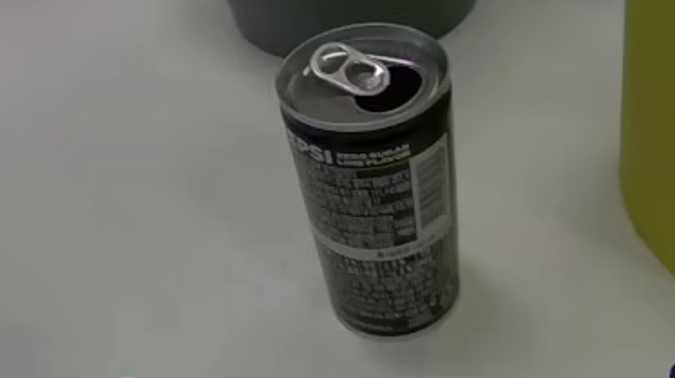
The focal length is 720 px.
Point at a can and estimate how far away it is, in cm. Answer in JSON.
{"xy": [368, 132], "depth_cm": 19.7}
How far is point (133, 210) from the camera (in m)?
0.326
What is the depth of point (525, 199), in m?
0.312
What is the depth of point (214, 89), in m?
0.392
